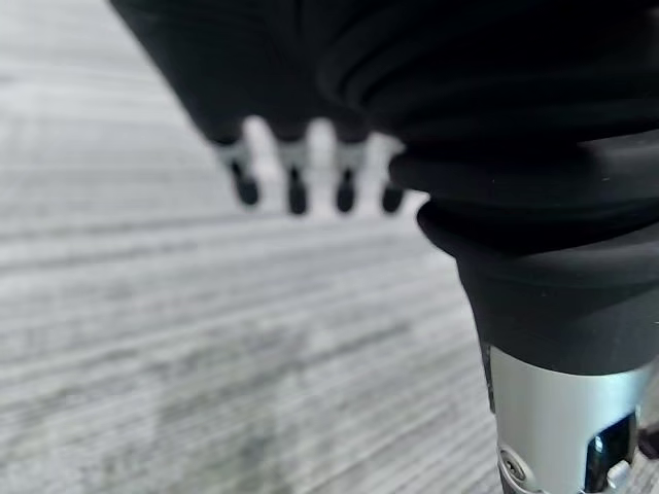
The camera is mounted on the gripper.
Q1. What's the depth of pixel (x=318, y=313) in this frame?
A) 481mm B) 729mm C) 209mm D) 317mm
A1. D

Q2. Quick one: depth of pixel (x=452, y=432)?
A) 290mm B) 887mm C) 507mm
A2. A

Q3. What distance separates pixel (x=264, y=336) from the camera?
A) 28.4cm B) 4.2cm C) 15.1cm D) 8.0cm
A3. A

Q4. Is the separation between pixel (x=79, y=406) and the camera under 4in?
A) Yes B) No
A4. B

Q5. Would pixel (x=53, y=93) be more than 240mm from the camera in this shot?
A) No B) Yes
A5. B

